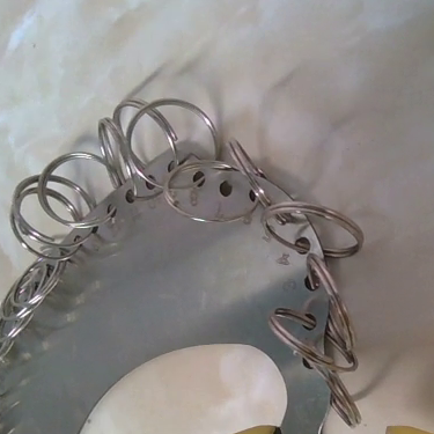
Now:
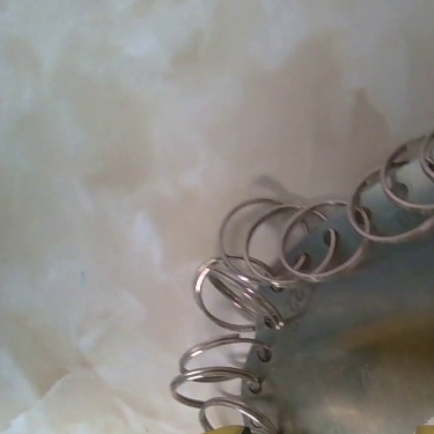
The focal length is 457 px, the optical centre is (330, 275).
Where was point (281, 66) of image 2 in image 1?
out of view
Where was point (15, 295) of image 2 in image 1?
out of view
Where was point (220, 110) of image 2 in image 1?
out of view
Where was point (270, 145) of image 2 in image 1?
out of view
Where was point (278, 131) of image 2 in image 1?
out of view
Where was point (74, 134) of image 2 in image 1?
out of view
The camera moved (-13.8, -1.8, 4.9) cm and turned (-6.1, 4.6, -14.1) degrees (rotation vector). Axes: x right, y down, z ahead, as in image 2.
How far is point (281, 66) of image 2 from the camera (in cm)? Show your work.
In image 1: out of view, so can't triangulate
Depth by eye ~ 11.7 cm
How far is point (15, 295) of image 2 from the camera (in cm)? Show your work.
In image 1: out of view, so can't triangulate
Depth by eye ~ 16.7 cm
